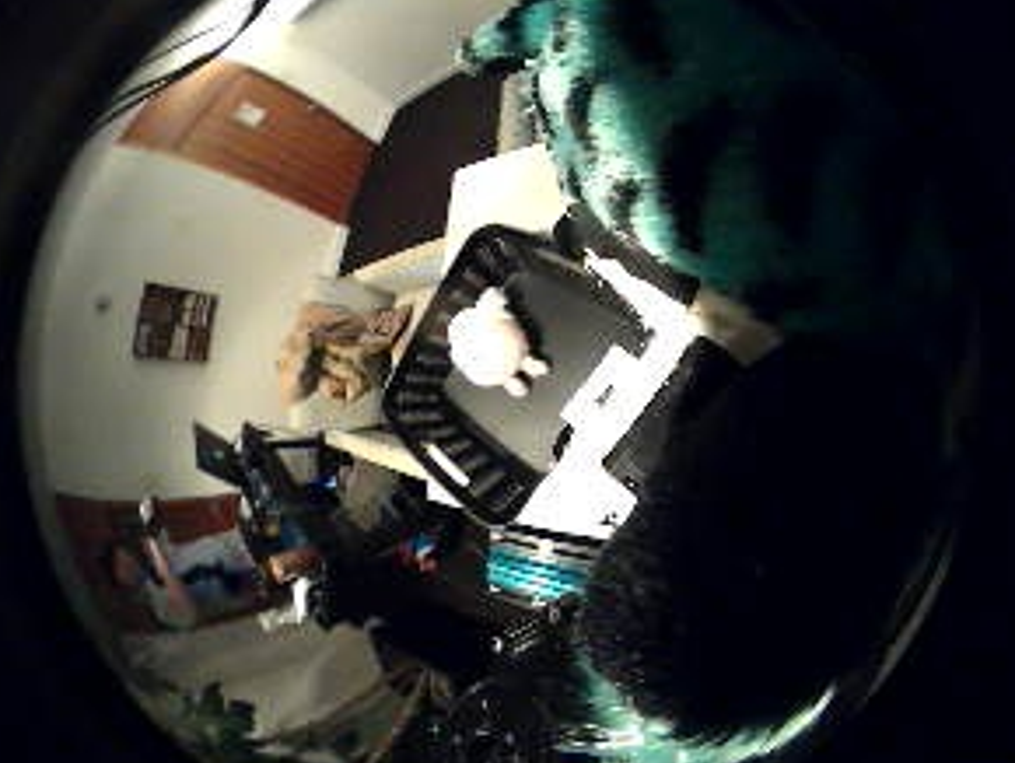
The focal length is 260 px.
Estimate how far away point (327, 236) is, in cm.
208.2
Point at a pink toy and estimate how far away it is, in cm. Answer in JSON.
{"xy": [491, 351], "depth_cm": 38.8}
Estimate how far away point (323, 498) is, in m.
1.439
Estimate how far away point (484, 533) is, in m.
1.218
